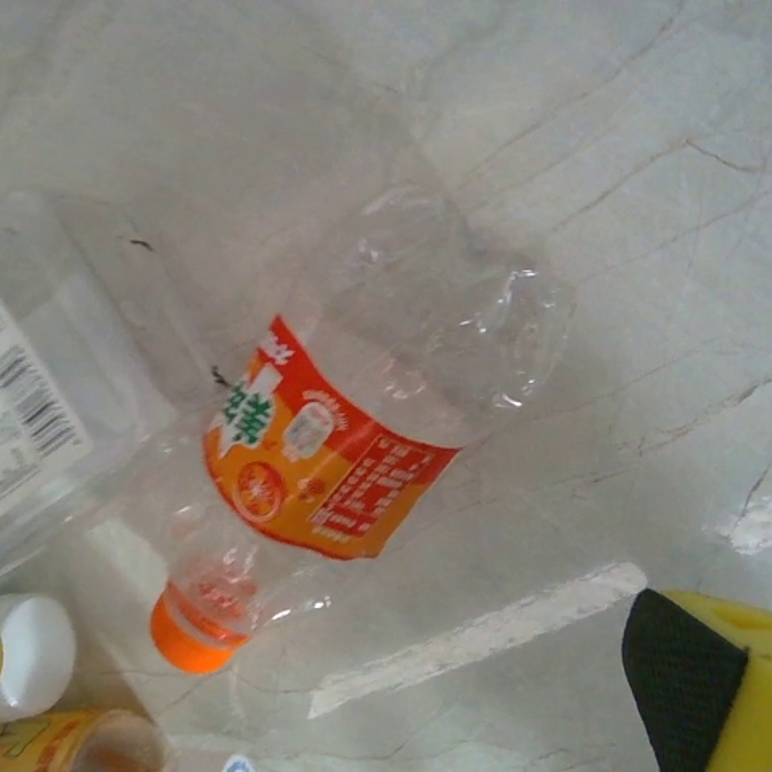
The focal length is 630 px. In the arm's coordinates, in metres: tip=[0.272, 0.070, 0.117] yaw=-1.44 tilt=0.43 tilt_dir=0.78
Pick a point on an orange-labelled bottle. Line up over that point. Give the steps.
Orange-labelled bottle: at (341, 433)
Going straight down, the gripper lands at: (377, 506)
Offset right in the picture ≈ -0.006 m
Offset up in the picture ≈ 0.019 m
Picture right, in the arm's axes = (cos(yaw), sin(yaw)) = (cos(-1.44), sin(-1.44)) = (0.130, -0.991)
Picture up, in the arm's axes = (-sin(yaw), cos(yaw)) = (0.991, 0.130)
Move = offset right × picture right + offset up × picture up = -0.006 × (0.130, -0.991) + 0.019 × (0.991, 0.130) = (0.018, 0.008) m
Target = tip + move = (0.272, 0.070) + (0.018, 0.008) = (0.290, 0.078) m
Distance to move = √(0.018² + 0.008²) = 0.01970 m
Lined up already (within 0.02 m)? 0.01970 < 0.02, so yes
